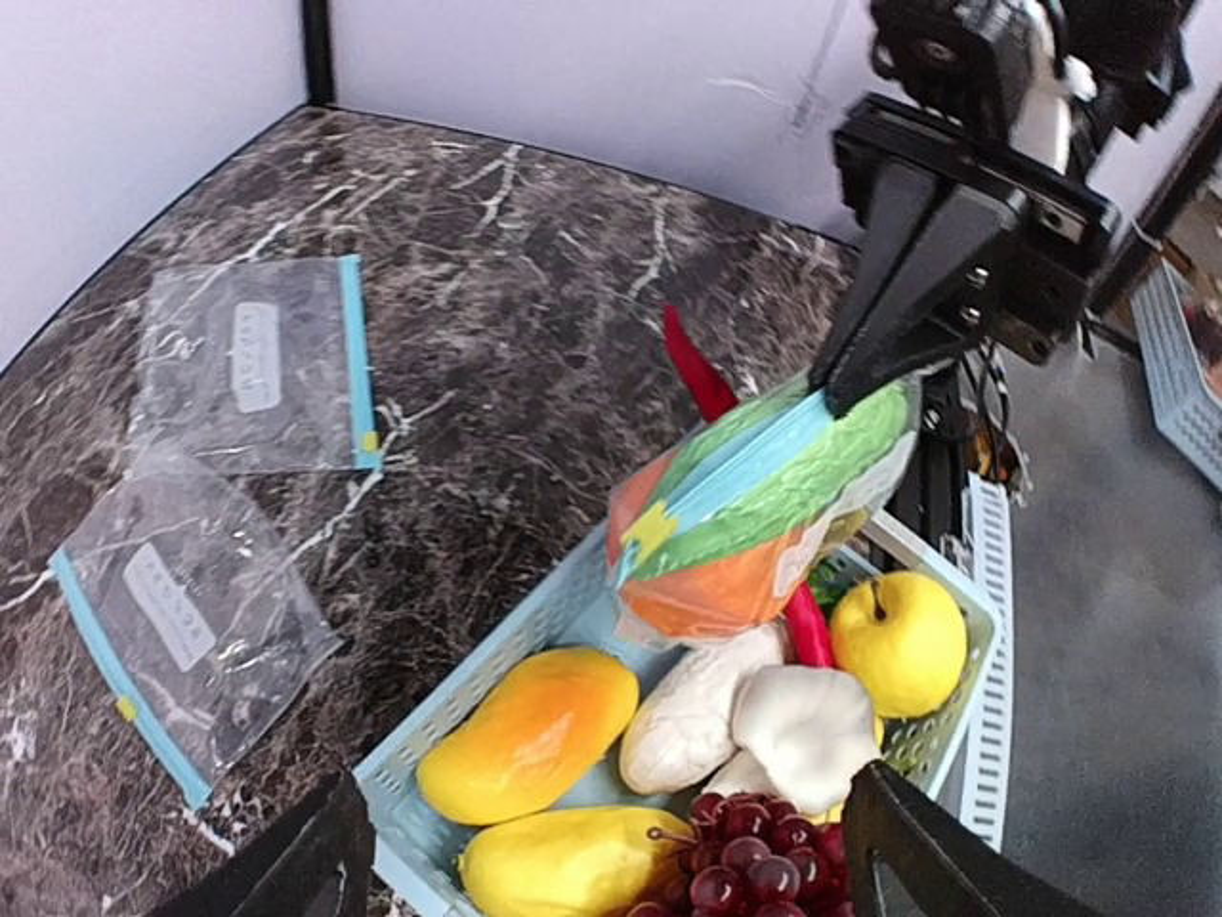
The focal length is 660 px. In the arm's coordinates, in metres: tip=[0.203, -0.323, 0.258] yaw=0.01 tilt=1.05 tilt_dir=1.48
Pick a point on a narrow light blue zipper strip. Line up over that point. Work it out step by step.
Narrow light blue zipper strip: at (197, 791)
Going straight down, the gripper lands at: (538, 848)
Offset right in the picture ≈ -0.181 m
Offset up in the picture ≈ 0.009 m
Picture right, in the arm's axes = (cos(yaw), sin(yaw)) = (cos(0.01), sin(0.01)) = (1.000, 0.010)
Picture up, in the arm's axes = (-sin(yaw), cos(yaw)) = (-0.010, 1.000)
Move = offset right × picture right + offset up × picture up = -0.181 × (1.000, 0.010) + 0.009 × (-0.010, 1.000) = (-0.181, 0.007) m
New position = tip + move = (0.203, -0.323) + (-0.181, 0.007) = (0.022, -0.316) m
Length of the move = √((-0.181)² + 0.007²) = 0.181 m
Already lined up (within 0.02 m)? 0.181 ≥ 0.02, so no
